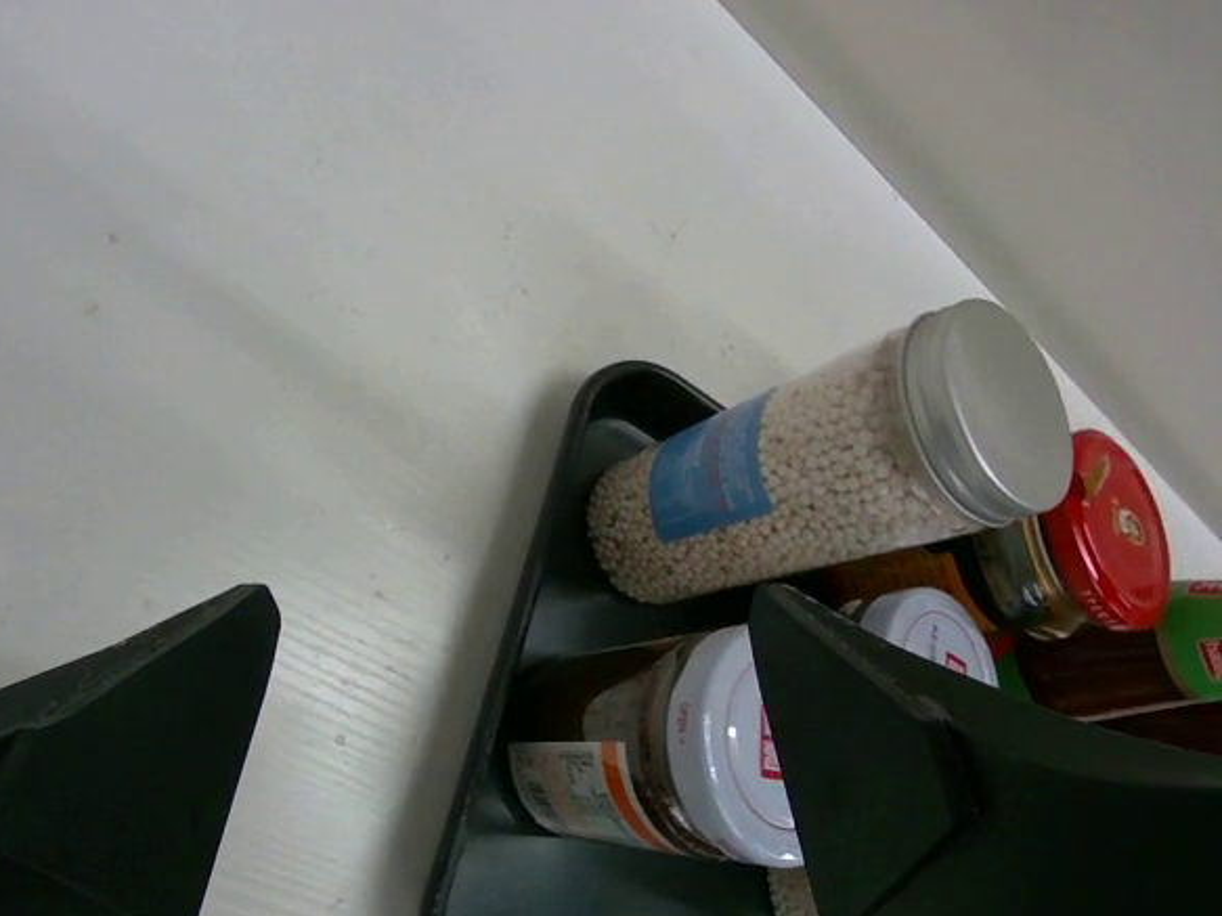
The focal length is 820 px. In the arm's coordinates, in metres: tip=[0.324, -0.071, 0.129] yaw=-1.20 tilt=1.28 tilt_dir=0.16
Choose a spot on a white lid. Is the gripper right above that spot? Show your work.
White lid: pixel (921, 619)
Spot straight below the gripper: (297, 677)
Error right in the picture ≈ 0.162 m
Error up in the picture ≈ 0.017 m
Picture right, in the arm's axes = (cos(yaw), sin(yaw)) = (cos(-1.20), sin(-1.20)) = (0.362, -0.932)
Picture up, in the arm's axes = (-sin(yaw), cos(yaw)) = (0.932, 0.362)
Move = error right × picture right + error up × picture up = 0.162 × (0.362, -0.932) + 0.017 × (0.932, 0.362) = (0.074, -0.145) m
Target = tip + move = (0.324, -0.071) + (0.074, -0.145) = (0.398, -0.216) m
Length of the move = √(0.074² + (-0.145)²) = 0.163 m
Lined up (within 0.02 m)? 0.163 ≥ 0.02, so no
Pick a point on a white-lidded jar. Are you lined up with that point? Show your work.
White-lidded jar: pixel (642, 745)
Spot straight below the gripper: (297, 677)
Error right in the picture ≈ 0.067 m
Error up in the picture ≈ -0.021 m
Picture right, in the arm's axes = (cos(yaw), sin(yaw)) = (cos(-1.20), sin(-1.20)) = (0.362, -0.932)
Picture up, in the arm's axes = (-sin(yaw), cos(yaw)) = (0.932, 0.362)
Move = error right × picture right + error up × picture up = 0.067 × (0.362, -0.932) + (-0.021) × (0.932, 0.362) = (0.005, -0.070) m
Target = tip + move = (0.324, -0.071) + (0.005, -0.070) = (0.329, -0.141) m
Length of the move = √(0.005² + (-0.070)²) = 0.070 m
Lined up (within 0.02 m)? 0.070 ≥ 0.02, so no
